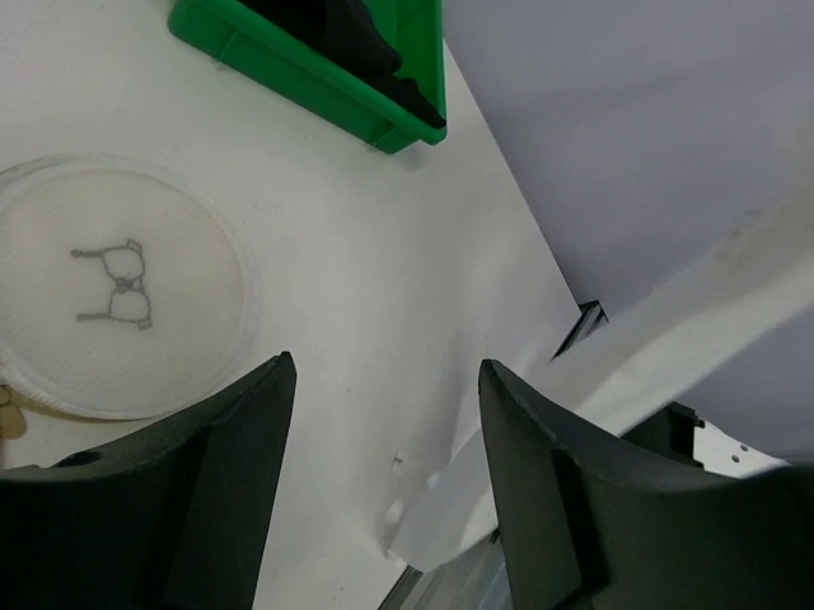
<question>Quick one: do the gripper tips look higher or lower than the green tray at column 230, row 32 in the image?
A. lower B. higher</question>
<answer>A</answer>
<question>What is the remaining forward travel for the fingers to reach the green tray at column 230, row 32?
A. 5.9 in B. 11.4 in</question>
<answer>B</answer>
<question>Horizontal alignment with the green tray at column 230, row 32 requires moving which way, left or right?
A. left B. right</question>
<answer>A</answer>
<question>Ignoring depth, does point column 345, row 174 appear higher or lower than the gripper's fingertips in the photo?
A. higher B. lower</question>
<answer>A</answer>
